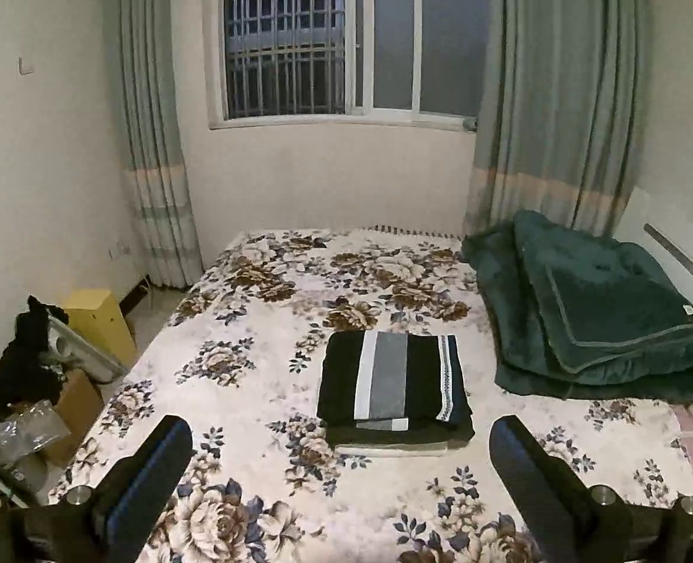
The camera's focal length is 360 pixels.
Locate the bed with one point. 242,508
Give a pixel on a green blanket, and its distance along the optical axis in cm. 602,313, 76 cm
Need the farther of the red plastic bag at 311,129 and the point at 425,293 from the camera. I don't see the red plastic bag anywhere in the frame.
